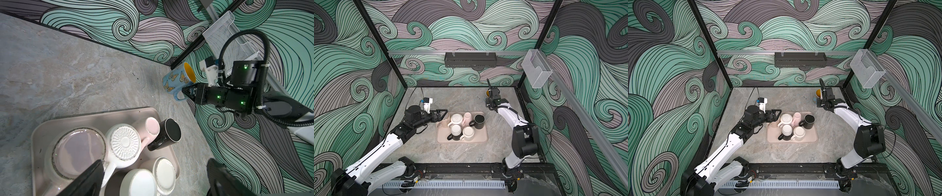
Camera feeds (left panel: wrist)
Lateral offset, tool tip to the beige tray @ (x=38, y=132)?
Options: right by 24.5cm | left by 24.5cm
left by 24.5cm
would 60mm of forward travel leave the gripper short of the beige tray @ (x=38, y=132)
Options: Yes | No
Yes
